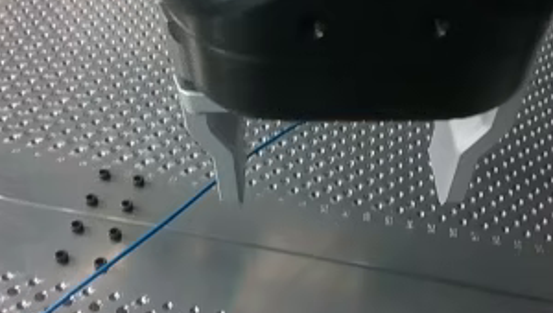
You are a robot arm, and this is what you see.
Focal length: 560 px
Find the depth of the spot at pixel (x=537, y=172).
573 millimeters
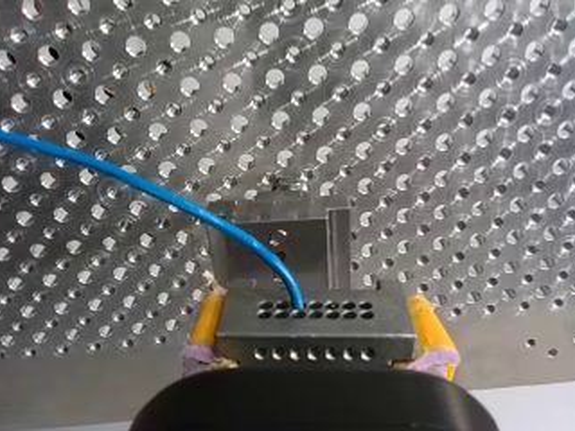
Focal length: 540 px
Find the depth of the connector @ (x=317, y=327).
113 millimeters
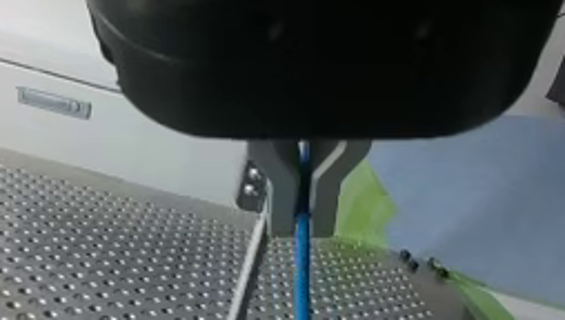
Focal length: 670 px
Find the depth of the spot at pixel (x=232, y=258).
529 millimeters
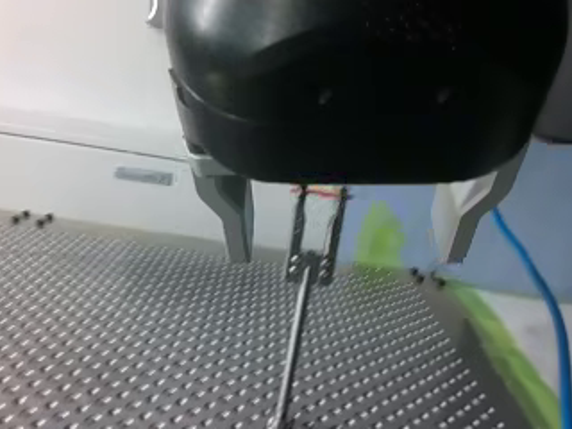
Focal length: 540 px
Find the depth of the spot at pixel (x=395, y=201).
1065 millimeters
